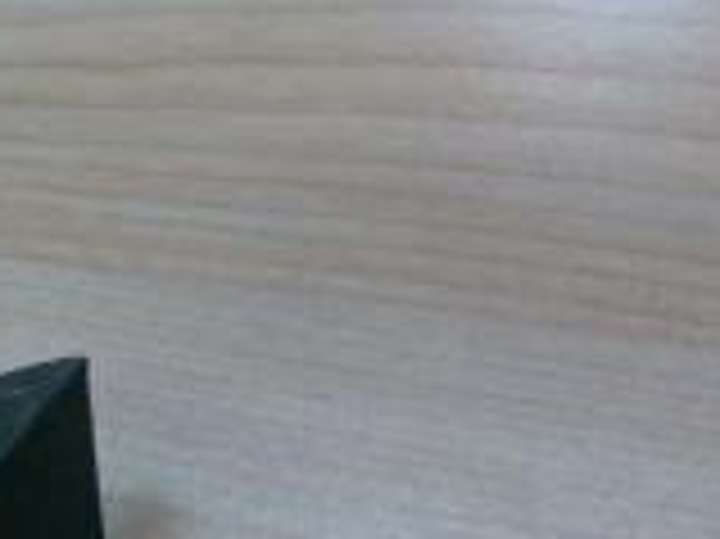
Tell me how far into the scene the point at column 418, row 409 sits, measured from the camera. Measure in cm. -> 12.6
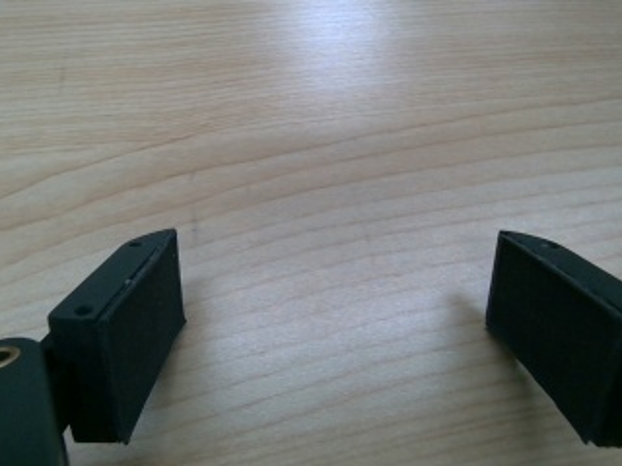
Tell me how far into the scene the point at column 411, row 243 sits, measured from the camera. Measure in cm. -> 11.4
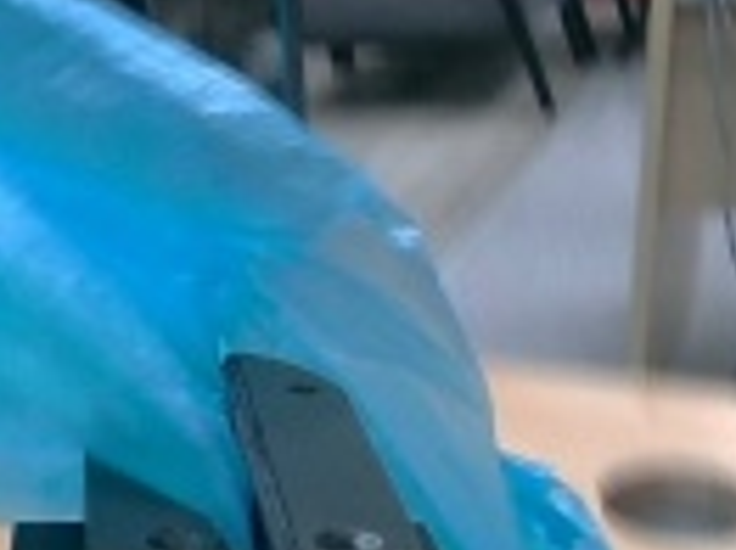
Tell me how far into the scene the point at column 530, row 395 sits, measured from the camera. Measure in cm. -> 49.9
